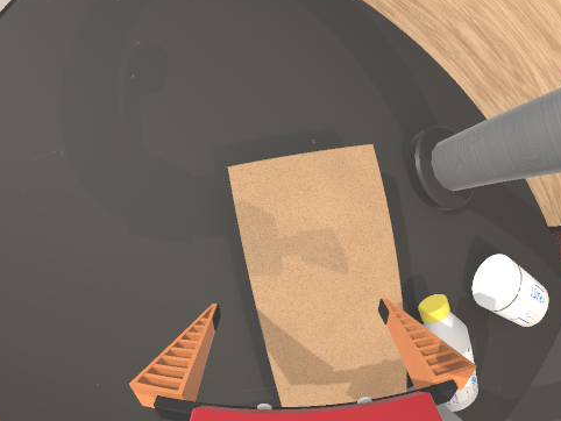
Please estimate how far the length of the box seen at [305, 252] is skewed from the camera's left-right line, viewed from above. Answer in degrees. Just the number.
78
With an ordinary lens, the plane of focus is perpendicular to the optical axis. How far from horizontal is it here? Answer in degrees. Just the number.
7
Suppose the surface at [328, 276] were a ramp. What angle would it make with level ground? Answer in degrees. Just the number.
0
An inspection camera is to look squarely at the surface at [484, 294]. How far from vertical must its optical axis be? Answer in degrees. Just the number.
90
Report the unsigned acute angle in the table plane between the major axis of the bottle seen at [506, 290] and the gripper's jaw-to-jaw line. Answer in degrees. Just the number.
26
